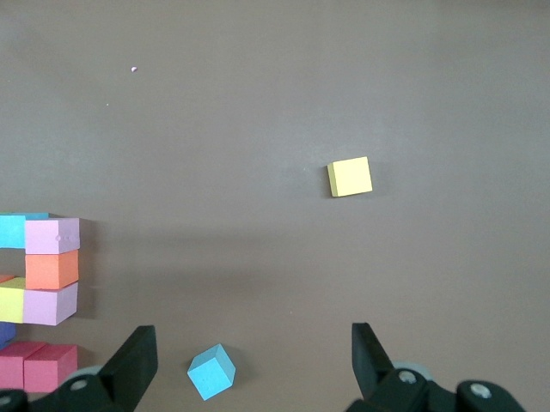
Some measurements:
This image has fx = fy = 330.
Edge to edge, how wide is the loose light blue cube at 212,372?
A: 9 in B: 5 in C: 3 in D: 16 in
=> C
Would you mind estimating how wide the loose yellow cube at 350,177 is? No need to be exact.
=> 3 in
